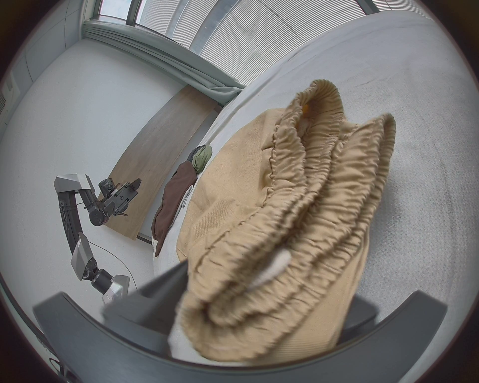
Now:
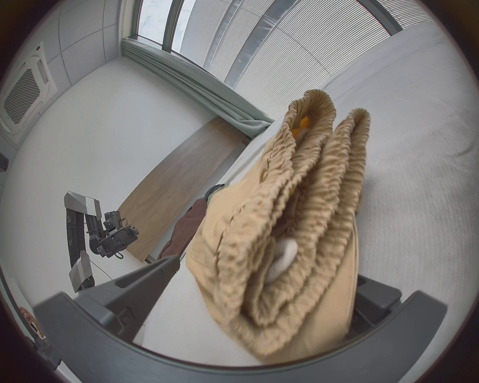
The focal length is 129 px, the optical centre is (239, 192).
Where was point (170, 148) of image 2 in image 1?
[143, 122]
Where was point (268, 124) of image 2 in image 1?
[239, 90]
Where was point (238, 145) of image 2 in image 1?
[211, 113]
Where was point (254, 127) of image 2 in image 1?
[226, 93]
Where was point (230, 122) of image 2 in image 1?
[202, 90]
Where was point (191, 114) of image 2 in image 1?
[160, 86]
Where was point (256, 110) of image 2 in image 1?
[226, 76]
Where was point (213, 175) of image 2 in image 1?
[190, 142]
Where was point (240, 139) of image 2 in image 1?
[212, 106]
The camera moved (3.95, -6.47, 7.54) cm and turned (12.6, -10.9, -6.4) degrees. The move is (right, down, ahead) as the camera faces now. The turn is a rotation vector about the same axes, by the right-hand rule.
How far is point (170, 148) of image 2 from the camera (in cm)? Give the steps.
In image 1: (143, 122)
Lens distortion: too large to triangulate
Depth ≈ 102.6 cm
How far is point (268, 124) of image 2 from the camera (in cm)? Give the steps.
In image 1: (239, 90)
Lens distortion: too large to triangulate
Depth ≈ 105.6 cm
